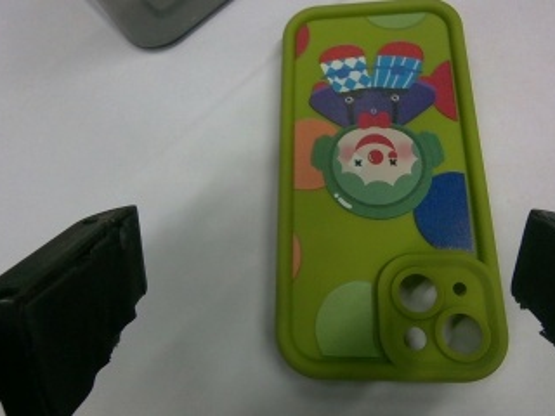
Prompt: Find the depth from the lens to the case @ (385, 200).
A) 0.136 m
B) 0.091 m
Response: A)

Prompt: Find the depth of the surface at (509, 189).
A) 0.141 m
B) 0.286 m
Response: A)

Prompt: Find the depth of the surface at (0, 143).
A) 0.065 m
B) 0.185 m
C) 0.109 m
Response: B)

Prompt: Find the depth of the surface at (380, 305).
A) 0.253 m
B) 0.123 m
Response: B)

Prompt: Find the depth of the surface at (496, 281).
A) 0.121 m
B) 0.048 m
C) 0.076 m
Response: A)

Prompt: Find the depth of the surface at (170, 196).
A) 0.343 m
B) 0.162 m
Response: B)

